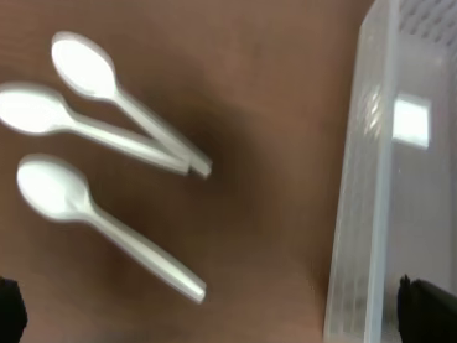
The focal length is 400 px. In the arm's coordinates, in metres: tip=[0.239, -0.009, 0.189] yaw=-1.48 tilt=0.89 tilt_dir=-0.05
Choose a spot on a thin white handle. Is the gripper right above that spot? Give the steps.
Thin white handle: pixel (141, 249)
Going straight down, the gripper lands at: (155, 324)
Error right in the picture ≈ -0.012 m
Error up in the picture ≈ 0.051 m
Picture right, in the arm's axes = (cos(yaw), sin(yaw)) = (cos(-1.48), sin(-1.48)) = (0.091, -0.996)
Picture up, in the arm's axes = (-sin(yaw), cos(yaw)) = (0.996, 0.091)
Move = error right × picture right + error up × picture up = -0.012 × (0.091, -0.996) + 0.051 × (0.996, 0.091) = (0.050, 0.017) m
Goal = tip + move = (0.239, -0.009) + (0.050, 0.017) = (0.289, 0.008) m
Length of the move = √(0.050² + 0.017²) = 0.053 m
Lined up (within 0.02 m)? 0.053 ≥ 0.02, so no
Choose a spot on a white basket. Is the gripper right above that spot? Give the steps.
White basket: pixel (455, 221)
Going straight down, the gripper lands at: (155, 324)
Error right in the picture ≈ 0.253 m
Error up in the picture ≈ 0.084 m
Picture right, in the arm's axes = (cos(yaw), sin(yaw)) = (cos(-1.48), sin(-1.48)) = (0.091, -0.996)
Picture up, in the arm's axes = (-sin(yaw), cos(yaw)) = (0.996, 0.091)
Move = error right × picture right + error up × picture up = 0.253 × (0.091, -0.996) + 0.084 × (0.996, 0.091) = (0.107, -0.244) m
Goal = tip + move = (0.239, -0.009) + (0.107, -0.244) = (0.346, -0.253) m
Length of the move = √(0.107² + (-0.244)²) = 0.266 m
Lined up (within 0.02 m)? 0.266 ≥ 0.02, so no
